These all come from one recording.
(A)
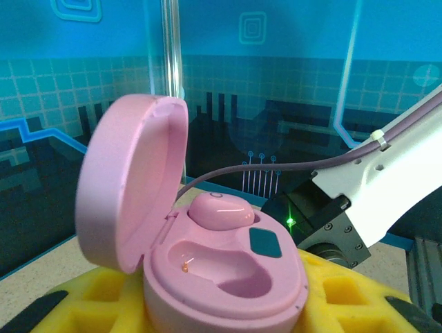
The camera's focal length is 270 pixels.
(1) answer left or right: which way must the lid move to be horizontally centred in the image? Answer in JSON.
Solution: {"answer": "right"}
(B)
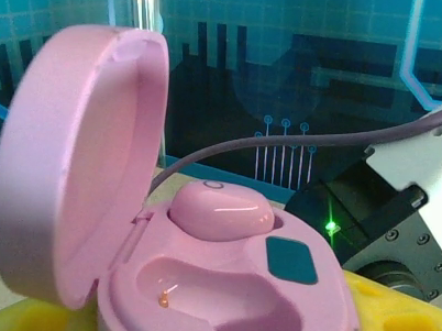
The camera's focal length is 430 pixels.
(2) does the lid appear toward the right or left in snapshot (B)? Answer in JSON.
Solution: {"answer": "left"}
